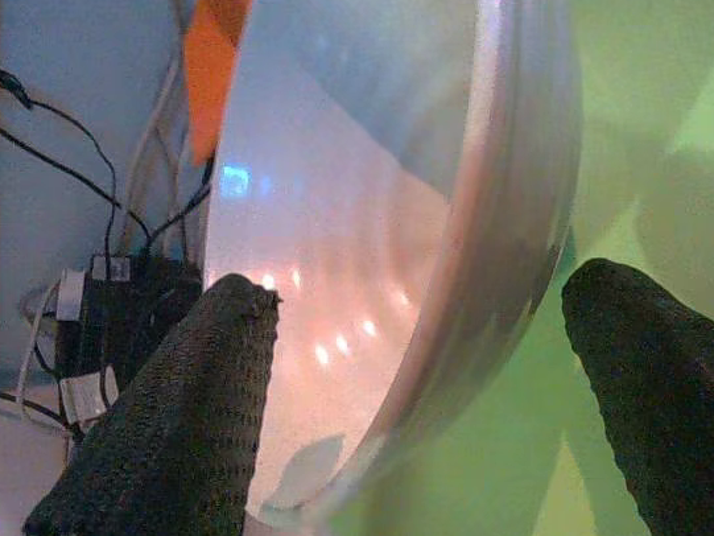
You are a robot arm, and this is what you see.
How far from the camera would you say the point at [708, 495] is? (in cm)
6.3 cm
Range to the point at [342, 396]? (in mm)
163 mm
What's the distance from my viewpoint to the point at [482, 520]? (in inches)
6.1 in
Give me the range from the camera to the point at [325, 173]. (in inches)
7.4 in
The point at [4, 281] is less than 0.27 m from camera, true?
no
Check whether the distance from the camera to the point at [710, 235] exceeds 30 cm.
no
